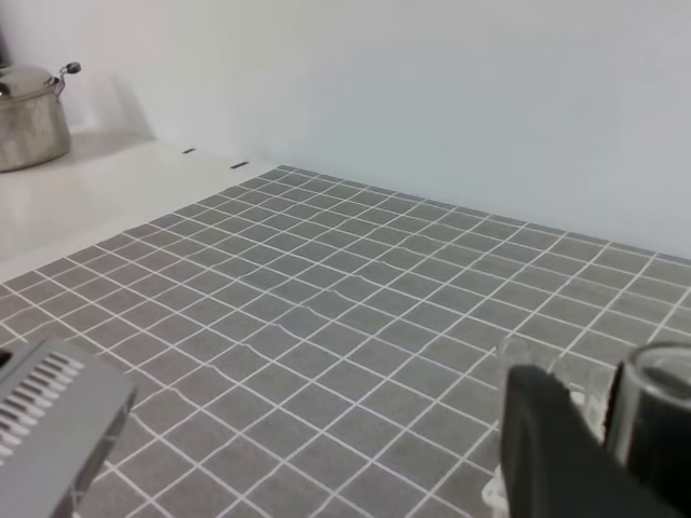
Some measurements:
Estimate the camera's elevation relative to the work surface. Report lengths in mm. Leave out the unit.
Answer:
319
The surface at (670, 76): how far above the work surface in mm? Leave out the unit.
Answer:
171
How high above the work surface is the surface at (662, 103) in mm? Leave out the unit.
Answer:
147
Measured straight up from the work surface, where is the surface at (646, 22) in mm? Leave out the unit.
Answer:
217
